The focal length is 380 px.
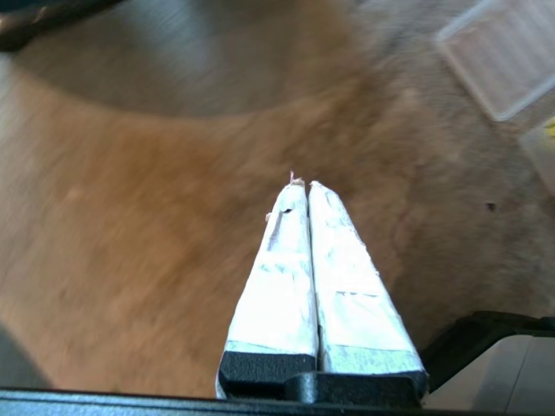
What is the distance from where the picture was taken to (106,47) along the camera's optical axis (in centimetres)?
65.1

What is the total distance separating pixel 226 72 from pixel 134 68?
0.16 m

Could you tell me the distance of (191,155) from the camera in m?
0.64

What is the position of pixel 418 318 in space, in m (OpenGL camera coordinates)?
(0.235, -0.185, -0.625)

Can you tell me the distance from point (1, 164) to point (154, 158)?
269mm

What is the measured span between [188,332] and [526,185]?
2.043 feet

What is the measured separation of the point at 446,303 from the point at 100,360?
589 mm

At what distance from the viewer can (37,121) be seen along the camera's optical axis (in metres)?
0.64

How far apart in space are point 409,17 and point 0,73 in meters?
0.72

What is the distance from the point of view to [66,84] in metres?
0.65

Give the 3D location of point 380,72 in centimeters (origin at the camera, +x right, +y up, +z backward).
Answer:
(17.7, 23.2, -64.8)

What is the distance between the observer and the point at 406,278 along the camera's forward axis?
629 millimetres

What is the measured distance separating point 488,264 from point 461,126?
23.7 cm

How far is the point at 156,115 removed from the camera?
2.112 ft

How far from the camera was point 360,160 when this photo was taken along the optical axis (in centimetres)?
64.0

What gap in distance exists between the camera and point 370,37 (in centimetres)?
65.2

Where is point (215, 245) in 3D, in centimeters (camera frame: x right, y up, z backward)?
(-10.5, -6.4, -63.1)

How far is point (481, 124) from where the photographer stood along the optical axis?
0.64 meters
